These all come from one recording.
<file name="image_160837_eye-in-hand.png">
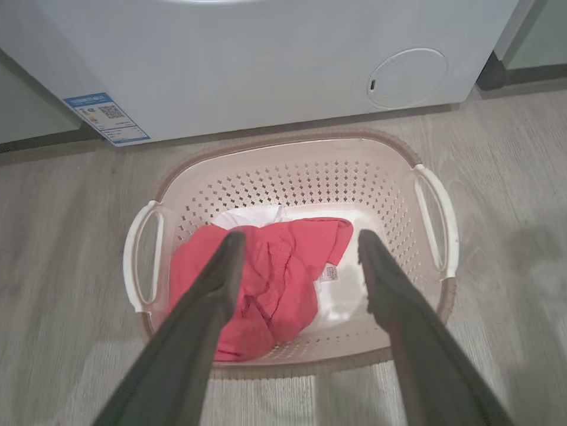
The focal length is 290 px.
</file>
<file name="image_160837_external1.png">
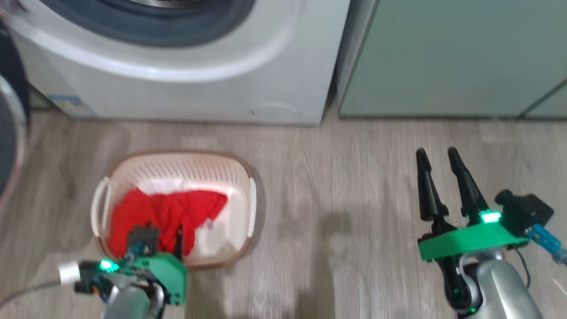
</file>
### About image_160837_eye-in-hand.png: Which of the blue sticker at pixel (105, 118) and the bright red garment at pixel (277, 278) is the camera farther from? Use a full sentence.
Of the blue sticker at pixel (105, 118) and the bright red garment at pixel (277, 278), the one with the larger depth is the blue sticker.

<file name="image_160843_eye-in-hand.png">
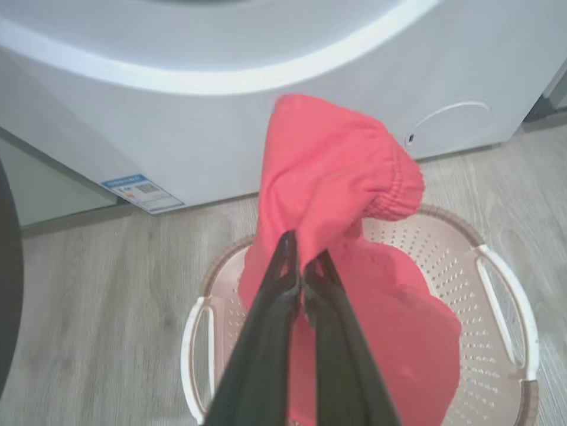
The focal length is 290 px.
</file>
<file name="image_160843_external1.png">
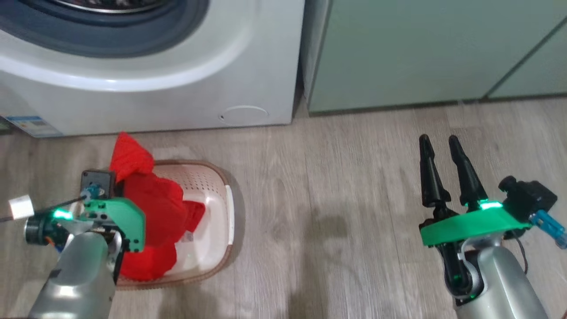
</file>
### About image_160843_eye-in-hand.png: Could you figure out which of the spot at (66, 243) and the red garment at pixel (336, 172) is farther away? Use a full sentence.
Ranking the spot at (66, 243) and the red garment at pixel (336, 172) by depth, the farther comes out as the spot at (66, 243).

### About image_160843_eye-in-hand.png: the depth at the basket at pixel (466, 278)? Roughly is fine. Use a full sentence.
The z-distance from the camera to the basket at pixel (466, 278) is 281 mm.

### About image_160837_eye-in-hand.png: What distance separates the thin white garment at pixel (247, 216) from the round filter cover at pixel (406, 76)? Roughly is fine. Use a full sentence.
A straight line from the thin white garment at pixel (247, 216) to the round filter cover at pixel (406, 76) would be 296 mm long.

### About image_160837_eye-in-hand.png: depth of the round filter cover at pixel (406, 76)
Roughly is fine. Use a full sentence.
The depth of the round filter cover at pixel (406, 76) is 385 mm.

